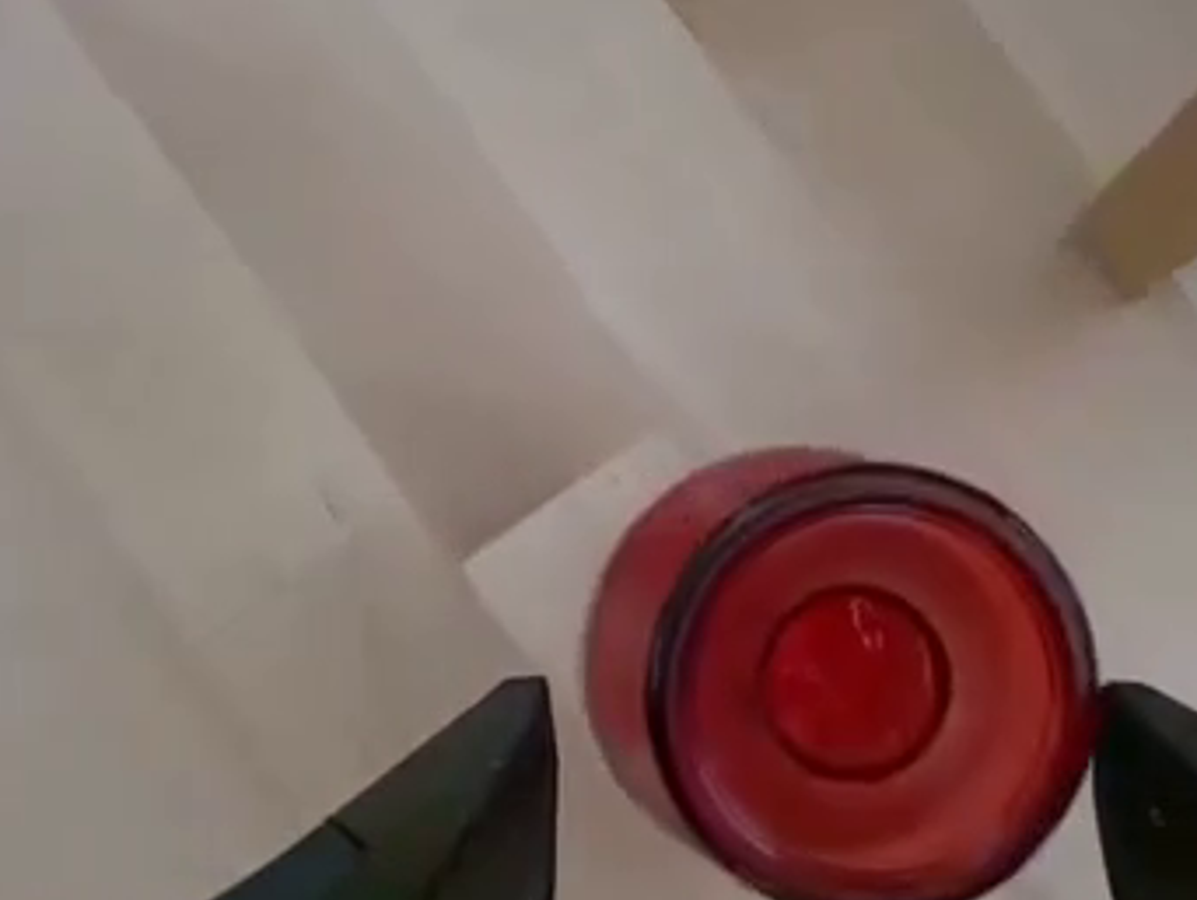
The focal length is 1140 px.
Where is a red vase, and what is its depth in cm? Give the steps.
Location: (841, 646)
Edges: (742, 877), (942, 477)
Apparent span = sqrt((942 - 742)^2 + (877 - 477)^2) = 447 px
Actual span: about 4.1 cm
Distance = focal length * actual span / apparent span = 1140 * 4.1 / 447 = 10.5 cm
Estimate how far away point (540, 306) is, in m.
0.210
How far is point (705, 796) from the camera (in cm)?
10.3
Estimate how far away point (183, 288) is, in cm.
20.8
